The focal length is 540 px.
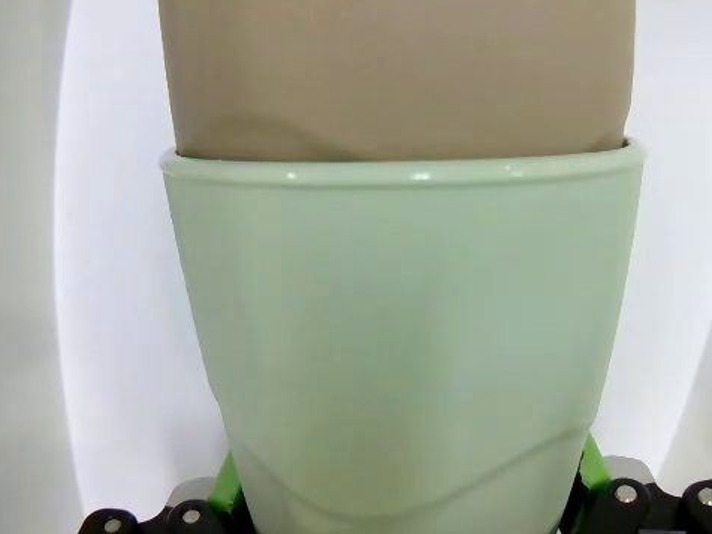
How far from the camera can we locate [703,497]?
0.267ft

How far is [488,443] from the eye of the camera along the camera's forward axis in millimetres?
72

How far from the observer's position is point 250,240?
0.206 feet

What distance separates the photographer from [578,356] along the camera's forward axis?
0.072m

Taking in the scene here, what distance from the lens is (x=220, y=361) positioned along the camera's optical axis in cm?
7.7

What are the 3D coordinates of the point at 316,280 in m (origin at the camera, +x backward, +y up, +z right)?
(-0.062, -0.002, -0.004)

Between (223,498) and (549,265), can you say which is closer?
(549,265)

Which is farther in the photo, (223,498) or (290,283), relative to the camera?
(223,498)

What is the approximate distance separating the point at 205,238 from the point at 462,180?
0.033 m

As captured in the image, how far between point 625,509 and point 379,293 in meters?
0.069

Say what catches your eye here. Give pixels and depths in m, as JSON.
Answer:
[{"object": "mint cup", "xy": [406, 370], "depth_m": 0.065}, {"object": "brown cup", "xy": [397, 11], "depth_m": 0.052}]

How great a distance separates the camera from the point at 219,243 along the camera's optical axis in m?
0.066

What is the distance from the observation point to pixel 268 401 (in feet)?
0.241

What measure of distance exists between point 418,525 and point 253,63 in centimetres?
6.9

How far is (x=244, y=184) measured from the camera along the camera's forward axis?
59 millimetres

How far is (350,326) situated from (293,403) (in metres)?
0.016

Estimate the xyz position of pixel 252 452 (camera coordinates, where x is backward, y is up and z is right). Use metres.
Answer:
(-0.082, -0.030, -0.017)
